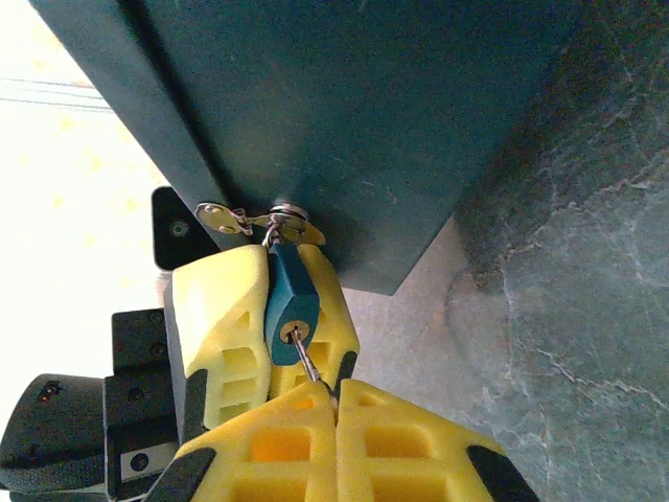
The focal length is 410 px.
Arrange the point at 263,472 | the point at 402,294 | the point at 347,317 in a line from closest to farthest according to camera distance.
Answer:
the point at 263,472, the point at 347,317, the point at 402,294

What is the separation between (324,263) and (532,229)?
0.070 m

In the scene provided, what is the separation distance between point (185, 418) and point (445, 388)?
0.122 m

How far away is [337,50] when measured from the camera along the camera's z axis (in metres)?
0.065

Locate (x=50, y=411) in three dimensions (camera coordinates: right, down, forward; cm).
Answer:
(-14.0, 8.0, 19.7)

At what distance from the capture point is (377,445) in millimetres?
72

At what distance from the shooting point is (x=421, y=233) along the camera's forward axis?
0.124m

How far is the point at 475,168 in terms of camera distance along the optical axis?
0.089 meters

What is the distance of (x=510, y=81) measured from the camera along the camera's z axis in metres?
0.063

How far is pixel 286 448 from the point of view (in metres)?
0.074

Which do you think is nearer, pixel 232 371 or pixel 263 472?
pixel 263 472

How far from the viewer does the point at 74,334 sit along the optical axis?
704mm

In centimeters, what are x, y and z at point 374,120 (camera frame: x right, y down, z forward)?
(0.7, -2.5, 8.0)

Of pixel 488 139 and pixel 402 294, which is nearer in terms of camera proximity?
pixel 488 139

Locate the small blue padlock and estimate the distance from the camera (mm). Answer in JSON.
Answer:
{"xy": [293, 305], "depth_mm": 105}

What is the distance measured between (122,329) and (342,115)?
0.135 metres

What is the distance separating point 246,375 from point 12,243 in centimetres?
79.4

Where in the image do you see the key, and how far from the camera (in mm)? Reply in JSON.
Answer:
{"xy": [309, 364], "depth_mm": 112}

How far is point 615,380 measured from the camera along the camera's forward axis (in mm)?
103
